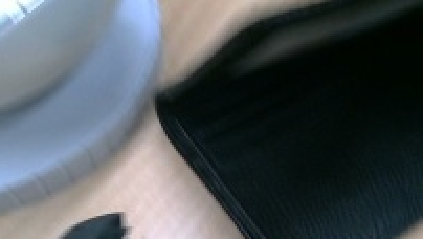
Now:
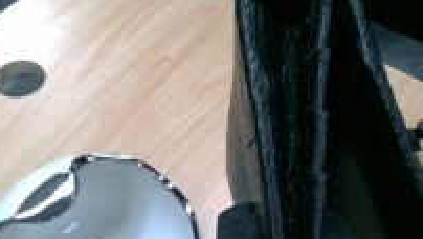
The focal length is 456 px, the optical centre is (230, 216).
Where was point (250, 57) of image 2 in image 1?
moved
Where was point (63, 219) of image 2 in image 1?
out of view
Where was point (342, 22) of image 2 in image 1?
moved
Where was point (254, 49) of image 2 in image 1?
moved
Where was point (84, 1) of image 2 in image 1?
out of view
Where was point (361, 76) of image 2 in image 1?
moved
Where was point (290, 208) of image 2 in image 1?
moved
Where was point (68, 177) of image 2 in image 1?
out of view
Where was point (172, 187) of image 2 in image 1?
out of view
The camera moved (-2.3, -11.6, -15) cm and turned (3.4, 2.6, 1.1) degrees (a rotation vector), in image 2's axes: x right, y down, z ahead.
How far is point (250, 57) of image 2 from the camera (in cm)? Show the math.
Match in image 1: it moved, so can't triangulate
Depth ~ 8.6 cm
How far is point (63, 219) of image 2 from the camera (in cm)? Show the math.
Match in image 1: out of view, so can't triangulate
Depth ~ 30.7 cm
